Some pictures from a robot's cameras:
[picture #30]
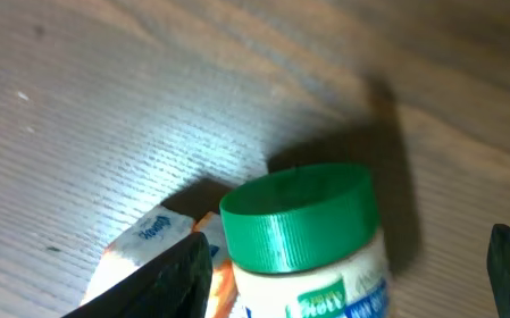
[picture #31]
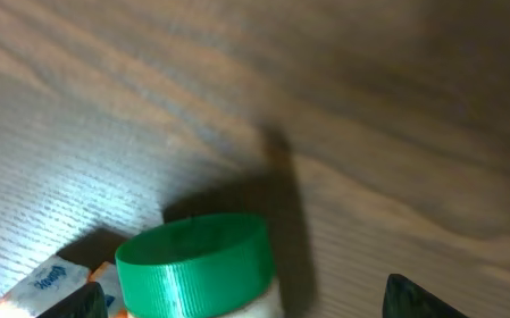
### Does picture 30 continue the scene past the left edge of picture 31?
Yes.

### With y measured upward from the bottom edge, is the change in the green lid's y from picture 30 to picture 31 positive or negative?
Negative.

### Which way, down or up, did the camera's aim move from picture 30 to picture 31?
Up.

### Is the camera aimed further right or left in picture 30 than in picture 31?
Left.

